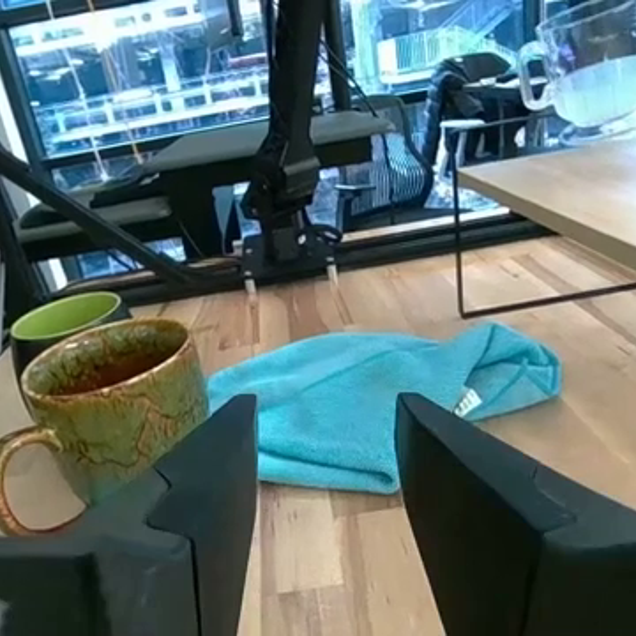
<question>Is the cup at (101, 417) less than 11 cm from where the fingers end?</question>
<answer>nope</answer>
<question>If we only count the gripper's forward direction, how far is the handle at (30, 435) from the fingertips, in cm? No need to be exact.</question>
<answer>The handle at (30, 435) is 16 cm ahead.</answer>
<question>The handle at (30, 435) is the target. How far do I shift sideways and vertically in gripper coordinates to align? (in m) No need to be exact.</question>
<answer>Move 0.14 m to the left and 0.11 m down.</answer>
